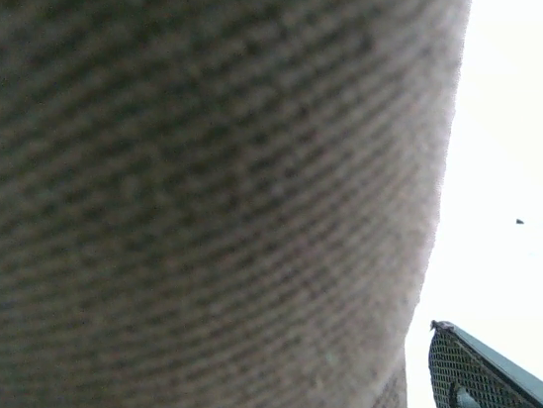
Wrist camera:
Prompt: Okay, point (515,261) versus point (458,404): which one's closer to the camera?
Response: Of the two, point (515,261) and point (458,404), the one nearest the camera is point (458,404).

Prompt: Where along the depth axis is point (506,286), counting from the camera in cm?
Response: Seen from the camera, point (506,286) lies at a depth of 69cm.

Prompt: Which of the two, point (443,247) or point (519,186), is further from the camera?
Response: Between point (443,247) and point (519,186), the object deeper in the scene is point (443,247).

Prompt: How far does the camera sit from point (534,146) in cm?
Response: From the lens, point (534,146) is about 61cm away.

Prompt: From this vantage point, how far off is point (534,204) in cm?
Response: From the look of it, point (534,204) is 69cm from the camera.

Prompt: How far apart are point (506,286) and point (515,261) in real space, point to point in cm?
Response: The direct distance between point (506,286) and point (515,261) works out to 6cm.

Prompt: Give me the direct distance from point (519,186) to point (458,404). Give it in cm.
Response: Point (519,186) and point (458,404) sit about 71cm from each other.

